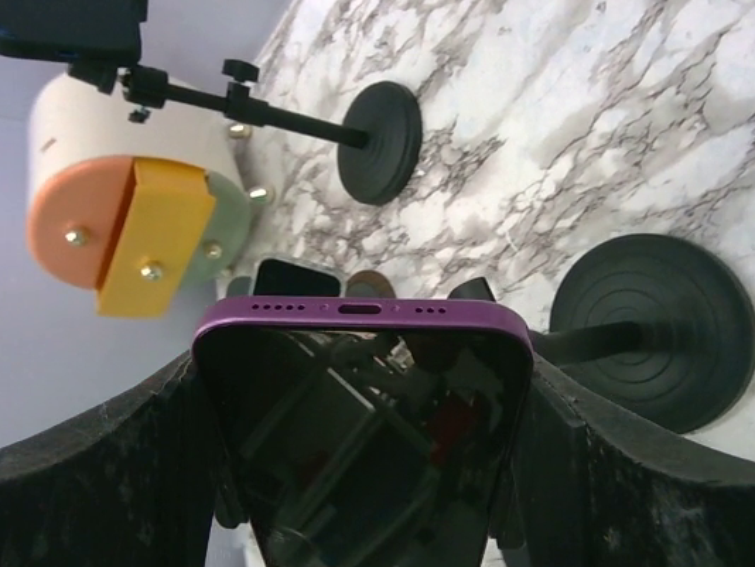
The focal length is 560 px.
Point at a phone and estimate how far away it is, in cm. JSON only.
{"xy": [366, 413], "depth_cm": 12.6}
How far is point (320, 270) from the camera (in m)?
0.442
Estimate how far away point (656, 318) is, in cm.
30.0
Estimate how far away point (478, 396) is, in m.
0.122
